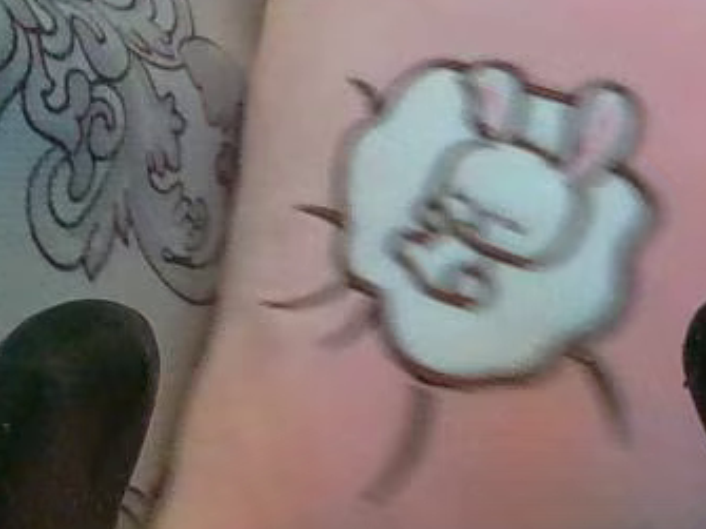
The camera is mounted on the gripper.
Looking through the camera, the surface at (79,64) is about 183 millimeters away.
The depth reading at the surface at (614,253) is 169 millimeters.
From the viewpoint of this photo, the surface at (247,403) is 181 millimeters away.
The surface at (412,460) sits 164 millimeters from the camera.
